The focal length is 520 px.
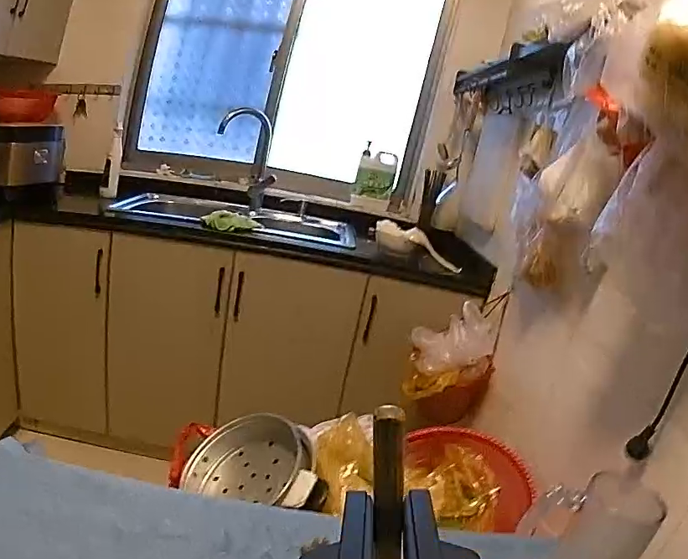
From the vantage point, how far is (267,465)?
828 millimetres

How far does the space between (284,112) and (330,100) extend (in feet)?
0.595

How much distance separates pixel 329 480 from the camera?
0.753m

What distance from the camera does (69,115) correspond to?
1.750 metres

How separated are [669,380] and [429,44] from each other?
65.28 inches

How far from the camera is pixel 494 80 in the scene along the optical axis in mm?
1362

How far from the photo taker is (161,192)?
1796 mm

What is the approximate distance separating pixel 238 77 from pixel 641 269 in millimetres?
1740

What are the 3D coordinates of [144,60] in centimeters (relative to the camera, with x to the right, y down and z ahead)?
(-79.0, -89.8, 181.7)

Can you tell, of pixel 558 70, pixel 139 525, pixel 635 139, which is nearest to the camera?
pixel 139 525

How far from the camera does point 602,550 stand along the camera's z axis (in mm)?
352

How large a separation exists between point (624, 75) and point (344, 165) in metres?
1.537

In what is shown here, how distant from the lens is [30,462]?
450 mm

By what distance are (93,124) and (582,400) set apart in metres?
1.880

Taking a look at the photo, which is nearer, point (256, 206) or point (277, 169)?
point (256, 206)

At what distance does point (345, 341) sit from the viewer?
1.442m

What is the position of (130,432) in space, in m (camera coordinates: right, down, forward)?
(-0.706, 0.472, 1.522)

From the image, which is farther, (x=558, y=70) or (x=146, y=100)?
(x=146, y=100)

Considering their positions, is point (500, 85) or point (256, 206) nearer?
point (500, 85)

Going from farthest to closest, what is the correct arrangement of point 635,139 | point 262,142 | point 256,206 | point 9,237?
point 262,142
point 256,206
point 9,237
point 635,139

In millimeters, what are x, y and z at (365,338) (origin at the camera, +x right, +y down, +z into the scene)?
(61, 164, 1438)

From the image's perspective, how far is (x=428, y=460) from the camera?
91.7 centimetres

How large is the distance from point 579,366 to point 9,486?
2.901 ft
